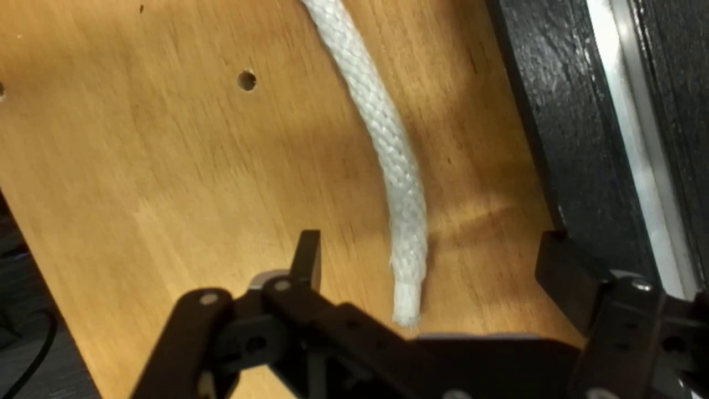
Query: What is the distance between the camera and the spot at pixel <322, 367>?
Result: 3.8 in
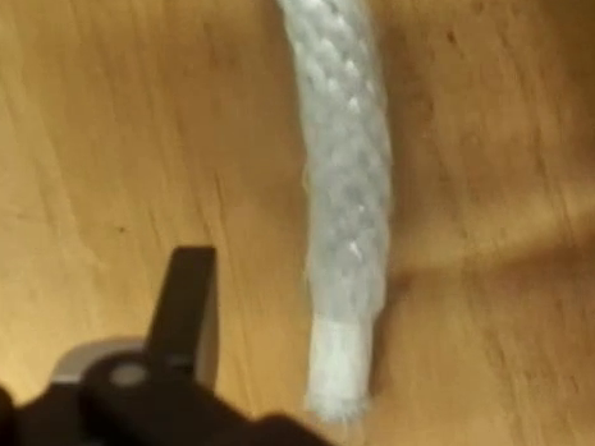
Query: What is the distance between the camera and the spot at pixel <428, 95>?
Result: 8.0 in
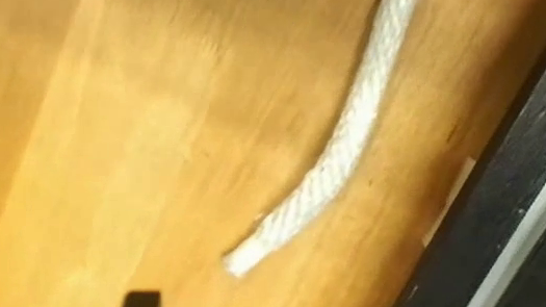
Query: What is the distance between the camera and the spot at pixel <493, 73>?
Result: 15.0 in
